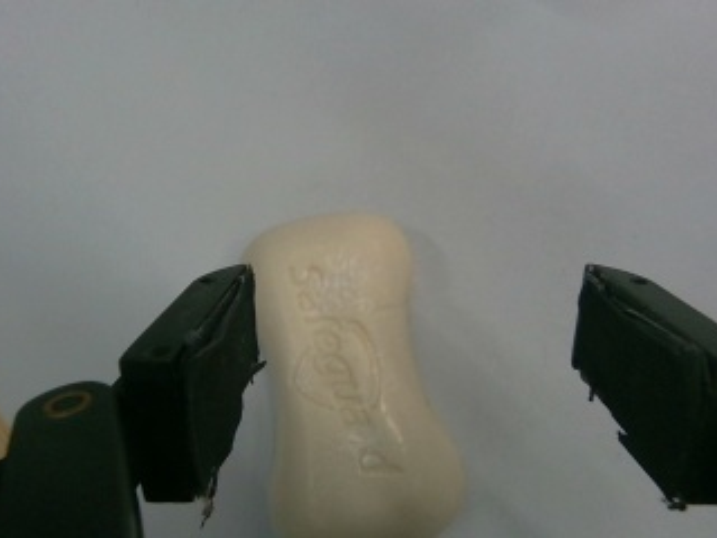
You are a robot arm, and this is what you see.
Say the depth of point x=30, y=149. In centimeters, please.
18 cm.
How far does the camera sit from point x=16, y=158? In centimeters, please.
18 cm.
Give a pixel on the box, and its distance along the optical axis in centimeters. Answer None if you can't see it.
None
